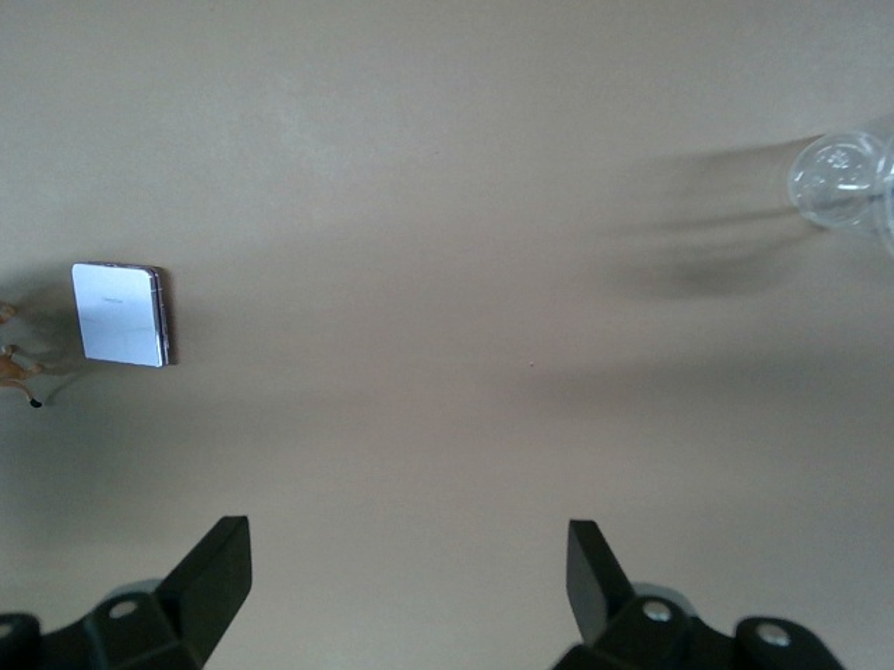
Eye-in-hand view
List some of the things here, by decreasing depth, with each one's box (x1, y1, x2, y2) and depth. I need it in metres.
brown animal figurine: [0, 304, 43, 408], 0.494 m
clear glass: [788, 114, 894, 253], 0.369 m

